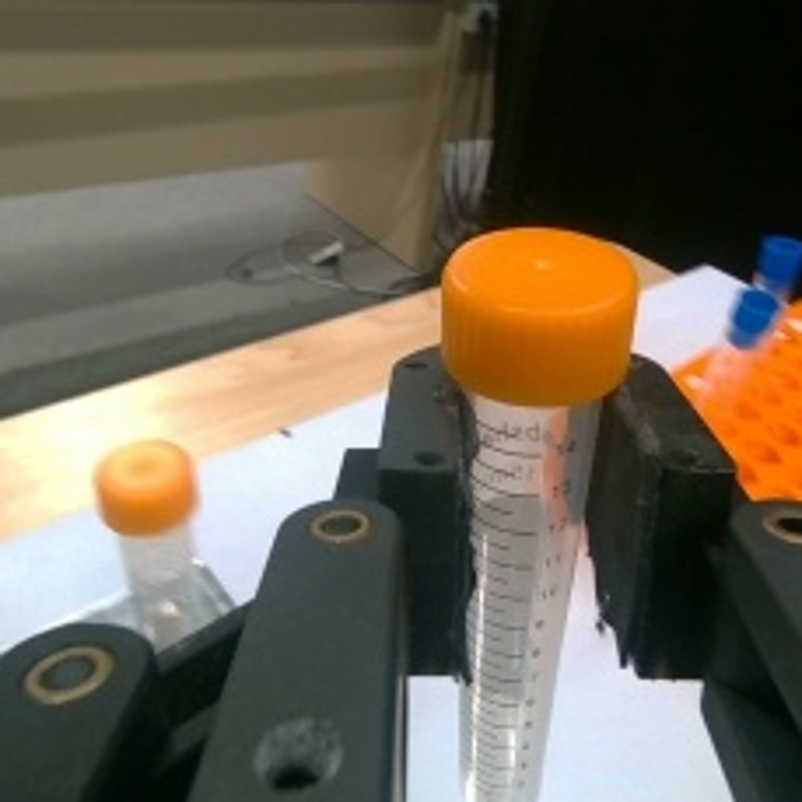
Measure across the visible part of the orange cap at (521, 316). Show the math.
Physical size ≈ 2.1 cm
Endpoints: (443, 316), (632, 316)
Apparent size = 632 - 443 = 189 px
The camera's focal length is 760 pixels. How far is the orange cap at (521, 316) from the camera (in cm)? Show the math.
Distance = focal length · physical size / apparent size = 760 · 2.1 / 189 = 8.4 cm
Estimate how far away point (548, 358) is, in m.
0.08
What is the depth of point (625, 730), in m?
0.27
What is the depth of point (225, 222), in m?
2.12
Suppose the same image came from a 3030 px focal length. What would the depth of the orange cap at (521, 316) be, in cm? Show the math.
Distance = focal length · physical size / apparent size = 3030 · 2.1 / 189 = 33.7 cm
